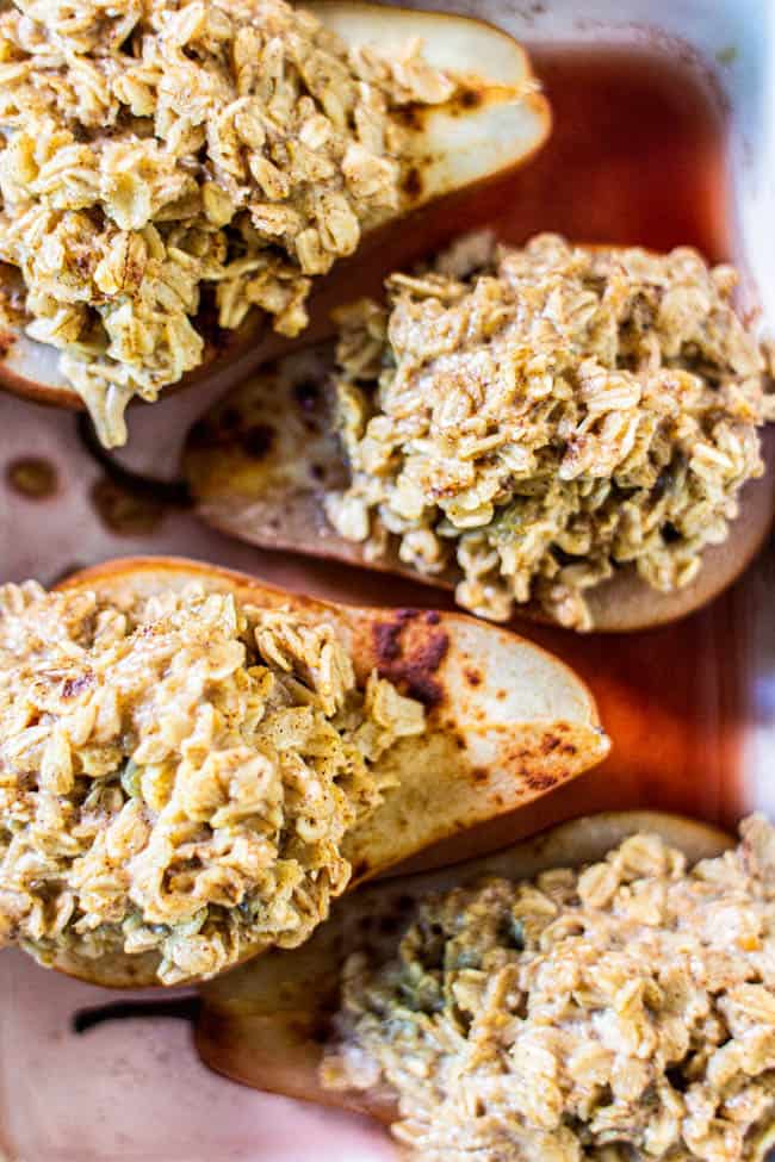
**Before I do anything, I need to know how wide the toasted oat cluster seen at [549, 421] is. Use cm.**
5.5 cm

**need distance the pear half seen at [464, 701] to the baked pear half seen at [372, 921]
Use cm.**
4.1 cm

